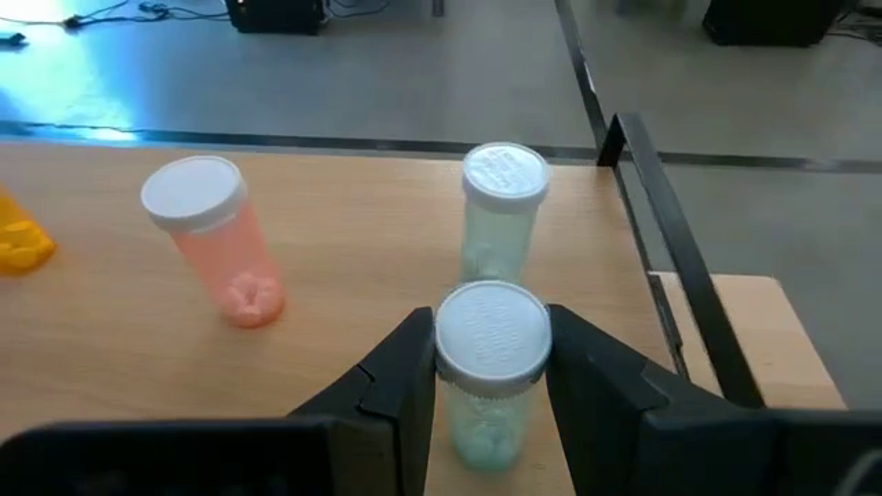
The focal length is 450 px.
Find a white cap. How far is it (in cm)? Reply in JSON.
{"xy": [491, 317], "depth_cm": 10.1}
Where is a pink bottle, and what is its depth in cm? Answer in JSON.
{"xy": [195, 192], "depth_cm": 12.2}
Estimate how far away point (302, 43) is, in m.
2.370
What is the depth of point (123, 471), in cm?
3.6
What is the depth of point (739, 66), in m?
2.335
